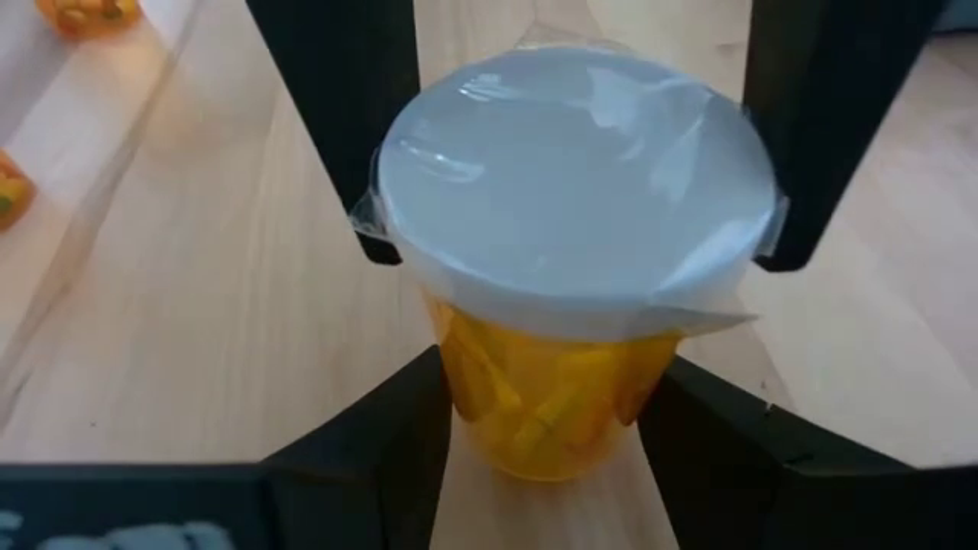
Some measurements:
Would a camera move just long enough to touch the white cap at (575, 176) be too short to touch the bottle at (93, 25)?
yes
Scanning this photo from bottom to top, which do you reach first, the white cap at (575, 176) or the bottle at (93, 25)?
the white cap
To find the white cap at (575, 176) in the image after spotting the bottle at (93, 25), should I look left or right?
right
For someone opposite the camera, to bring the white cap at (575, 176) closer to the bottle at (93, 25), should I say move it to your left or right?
right
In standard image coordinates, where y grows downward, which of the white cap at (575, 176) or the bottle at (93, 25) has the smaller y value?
the bottle
